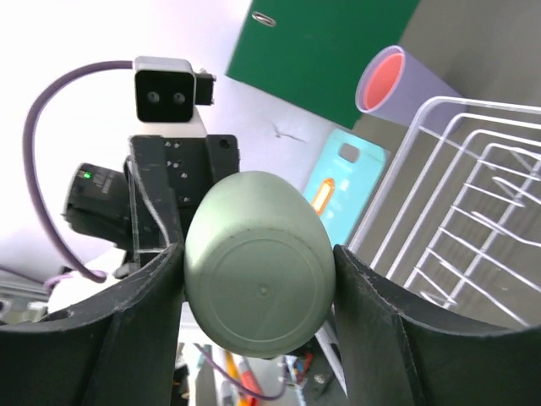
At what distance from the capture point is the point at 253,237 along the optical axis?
0.363 ft

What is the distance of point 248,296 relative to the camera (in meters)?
0.114

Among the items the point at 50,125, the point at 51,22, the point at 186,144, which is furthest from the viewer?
the point at 50,125

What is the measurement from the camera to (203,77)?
0.778 ft

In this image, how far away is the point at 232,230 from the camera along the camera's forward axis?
0.365ft

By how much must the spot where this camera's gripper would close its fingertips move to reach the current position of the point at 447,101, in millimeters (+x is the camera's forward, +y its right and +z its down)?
(189, 186, -128)

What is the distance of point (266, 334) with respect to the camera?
11.9 cm

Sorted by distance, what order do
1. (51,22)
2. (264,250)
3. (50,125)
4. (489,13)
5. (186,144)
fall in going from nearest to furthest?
1. (264,250)
2. (186,144)
3. (489,13)
4. (51,22)
5. (50,125)

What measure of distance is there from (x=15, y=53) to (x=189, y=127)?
0.599 metres

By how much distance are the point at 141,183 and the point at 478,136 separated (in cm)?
40.7

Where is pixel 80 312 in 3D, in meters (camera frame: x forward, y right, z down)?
(0.074, -0.043, 0.024)

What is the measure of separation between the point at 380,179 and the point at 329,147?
0.749ft

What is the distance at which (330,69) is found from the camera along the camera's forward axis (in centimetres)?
64.3

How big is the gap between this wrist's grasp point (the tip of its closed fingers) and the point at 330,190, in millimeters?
578

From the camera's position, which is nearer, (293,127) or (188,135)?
(188,135)

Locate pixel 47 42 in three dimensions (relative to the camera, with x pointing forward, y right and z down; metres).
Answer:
(0.618, -0.421, -0.308)

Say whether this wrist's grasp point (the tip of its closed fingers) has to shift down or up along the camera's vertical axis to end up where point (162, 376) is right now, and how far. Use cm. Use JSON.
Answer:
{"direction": "down", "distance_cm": 3.3}

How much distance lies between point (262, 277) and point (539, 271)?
12.82 inches

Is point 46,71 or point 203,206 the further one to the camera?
point 46,71

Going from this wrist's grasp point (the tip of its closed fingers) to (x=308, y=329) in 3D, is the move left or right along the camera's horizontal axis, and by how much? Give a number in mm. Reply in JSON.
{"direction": "right", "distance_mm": 18}

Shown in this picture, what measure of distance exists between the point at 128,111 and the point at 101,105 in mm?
51

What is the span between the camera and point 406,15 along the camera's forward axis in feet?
2.024

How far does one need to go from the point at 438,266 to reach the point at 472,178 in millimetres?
115

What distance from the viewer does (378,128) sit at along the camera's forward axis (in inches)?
24.08

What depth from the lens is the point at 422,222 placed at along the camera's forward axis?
45.5 cm

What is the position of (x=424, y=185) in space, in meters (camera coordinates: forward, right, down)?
(0.470, 0.220, -0.029)

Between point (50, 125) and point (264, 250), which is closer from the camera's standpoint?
point (264, 250)
